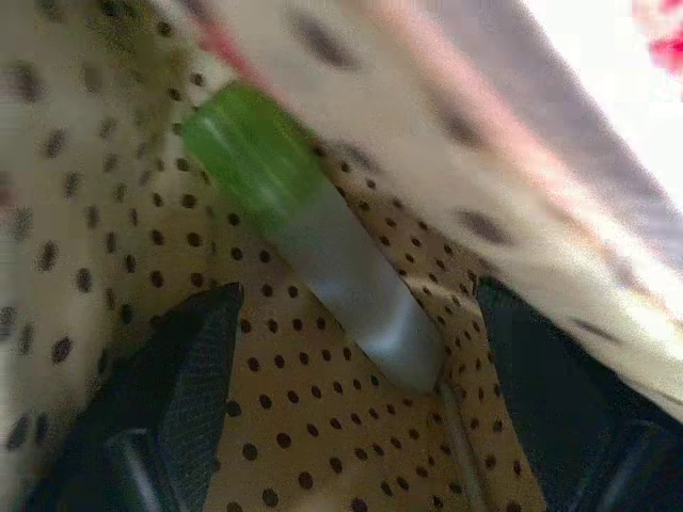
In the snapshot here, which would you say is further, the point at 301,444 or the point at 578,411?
the point at 301,444

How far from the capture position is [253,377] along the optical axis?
0.351 ft

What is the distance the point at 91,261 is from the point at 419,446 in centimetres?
10.9

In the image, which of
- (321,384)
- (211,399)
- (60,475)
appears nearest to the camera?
(60,475)

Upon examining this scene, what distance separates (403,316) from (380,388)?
0.082 feet

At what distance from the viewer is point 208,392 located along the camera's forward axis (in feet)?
0.25

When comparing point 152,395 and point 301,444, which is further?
point 301,444

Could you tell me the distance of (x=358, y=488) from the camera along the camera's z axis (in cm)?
11.1

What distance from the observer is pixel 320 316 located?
0.13 m

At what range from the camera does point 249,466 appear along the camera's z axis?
0.311 feet

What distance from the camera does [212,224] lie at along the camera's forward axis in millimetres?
109

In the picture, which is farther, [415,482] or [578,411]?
[415,482]

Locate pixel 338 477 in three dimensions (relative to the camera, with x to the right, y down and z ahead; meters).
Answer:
(0.001, 0.058, 0.109)

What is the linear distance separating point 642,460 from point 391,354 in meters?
0.08

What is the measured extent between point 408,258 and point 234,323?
0.07 metres

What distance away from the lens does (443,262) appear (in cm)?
12.7

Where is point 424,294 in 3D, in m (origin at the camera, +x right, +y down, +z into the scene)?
(0.031, 0.014, 0.146)

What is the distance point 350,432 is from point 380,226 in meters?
0.06

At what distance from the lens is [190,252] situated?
10.1 cm

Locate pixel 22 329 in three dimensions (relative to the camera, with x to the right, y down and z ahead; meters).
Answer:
(-0.040, 0.009, 0.053)

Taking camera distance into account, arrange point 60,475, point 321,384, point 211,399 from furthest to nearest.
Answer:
point 321,384
point 211,399
point 60,475

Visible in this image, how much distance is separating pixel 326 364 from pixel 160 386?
6.8 centimetres

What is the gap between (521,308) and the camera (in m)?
0.08
